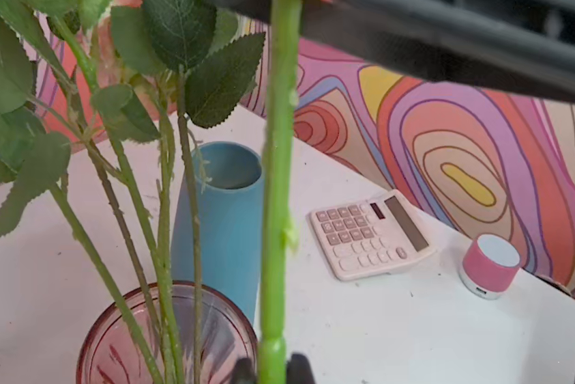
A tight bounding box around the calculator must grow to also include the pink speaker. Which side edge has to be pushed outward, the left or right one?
Right.
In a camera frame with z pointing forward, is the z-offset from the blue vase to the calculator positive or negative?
Positive.
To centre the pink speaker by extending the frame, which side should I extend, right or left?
Right.
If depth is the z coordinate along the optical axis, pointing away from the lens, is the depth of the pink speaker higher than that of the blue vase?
Yes.
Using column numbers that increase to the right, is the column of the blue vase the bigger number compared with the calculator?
No.
